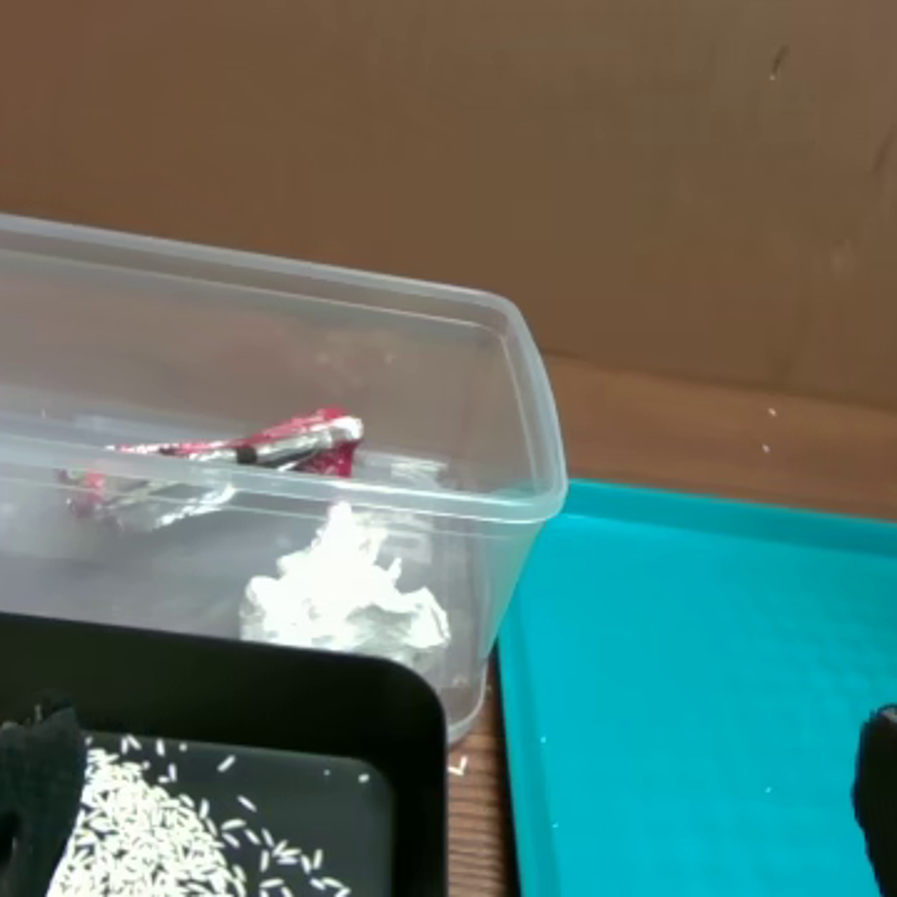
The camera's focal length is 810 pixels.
**Question:** I need to center on the black tray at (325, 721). Shift left or right?
**Answer:** Left.

**Question:** Let me know the depth of the black tray.
**Answer:** Approx. 10.8 inches.

